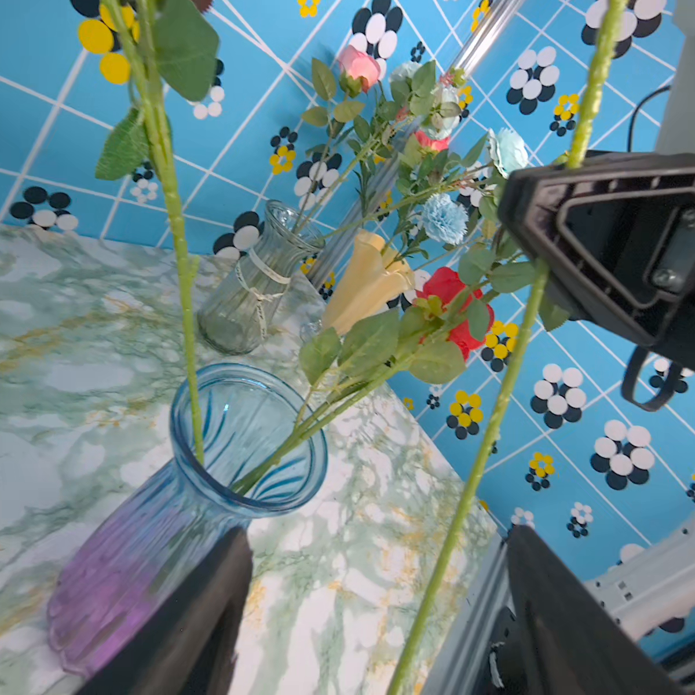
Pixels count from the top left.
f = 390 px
> Compute the distance along the gripper's forward axis from the finger tips to the vase located at (x=158, y=534).
0.101 m
> What's the distance between the gripper's fingertips and the stem located at (x=143, y=68)?
0.176 m
> Relative to my gripper, is the vase located at (x=158, y=534) on the left or the right?
Left
